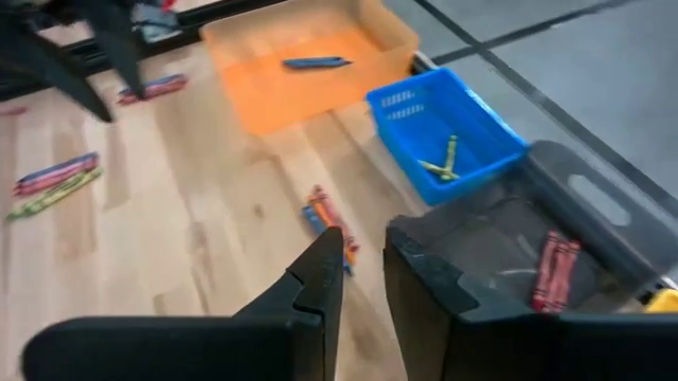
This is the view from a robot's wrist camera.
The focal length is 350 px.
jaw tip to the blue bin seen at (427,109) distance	378mm
